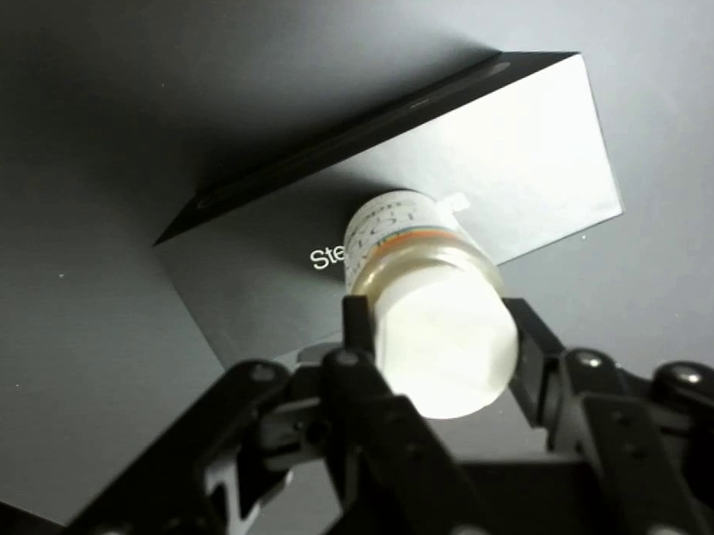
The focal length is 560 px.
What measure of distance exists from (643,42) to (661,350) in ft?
0.709

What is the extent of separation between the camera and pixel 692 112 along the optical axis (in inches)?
13.88

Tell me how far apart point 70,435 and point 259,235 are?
10.36 inches

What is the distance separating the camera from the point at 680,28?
33.3 cm

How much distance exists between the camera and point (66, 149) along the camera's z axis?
0.326 metres

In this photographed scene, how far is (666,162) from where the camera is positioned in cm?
36.3

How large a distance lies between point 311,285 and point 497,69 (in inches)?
5.61

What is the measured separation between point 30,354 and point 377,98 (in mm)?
285

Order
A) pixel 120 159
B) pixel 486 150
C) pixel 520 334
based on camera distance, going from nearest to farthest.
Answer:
pixel 520 334, pixel 486 150, pixel 120 159

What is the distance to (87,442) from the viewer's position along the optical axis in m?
0.403

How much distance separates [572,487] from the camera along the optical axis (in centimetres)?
9.1

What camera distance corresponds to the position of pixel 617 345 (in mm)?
412

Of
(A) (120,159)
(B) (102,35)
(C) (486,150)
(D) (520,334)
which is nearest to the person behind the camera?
(D) (520,334)

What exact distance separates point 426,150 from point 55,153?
225 mm

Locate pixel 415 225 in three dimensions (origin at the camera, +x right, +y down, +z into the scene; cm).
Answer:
(2.0, -1.5, 19.8)

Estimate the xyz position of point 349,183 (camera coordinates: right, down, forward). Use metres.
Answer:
(-0.003, -0.036, 0.244)

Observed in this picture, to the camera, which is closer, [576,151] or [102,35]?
[576,151]

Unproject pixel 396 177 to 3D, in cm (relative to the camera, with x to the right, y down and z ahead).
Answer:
(1.7, -3.9, 24.5)

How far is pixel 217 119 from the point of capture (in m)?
0.327

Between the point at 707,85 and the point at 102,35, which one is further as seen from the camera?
the point at 707,85

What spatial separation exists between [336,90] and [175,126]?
0.317 ft

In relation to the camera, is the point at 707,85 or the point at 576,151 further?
the point at 707,85

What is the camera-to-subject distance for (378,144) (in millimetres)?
241
